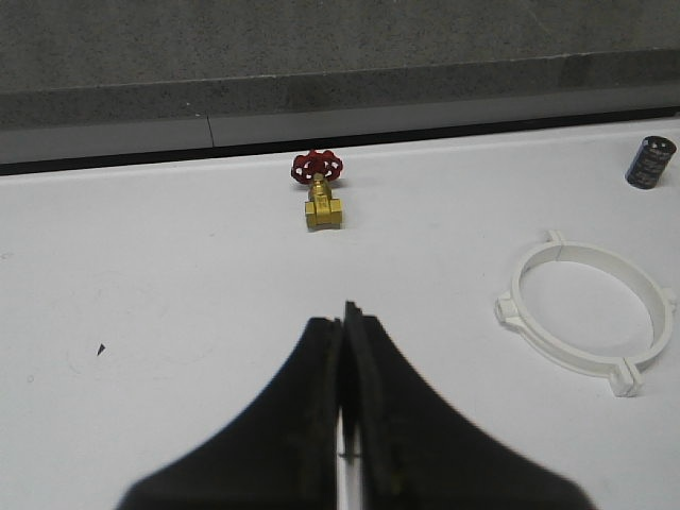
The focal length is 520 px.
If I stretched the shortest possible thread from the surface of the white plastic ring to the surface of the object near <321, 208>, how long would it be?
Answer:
about 159mm
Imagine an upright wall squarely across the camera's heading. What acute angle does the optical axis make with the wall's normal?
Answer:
about 49 deg
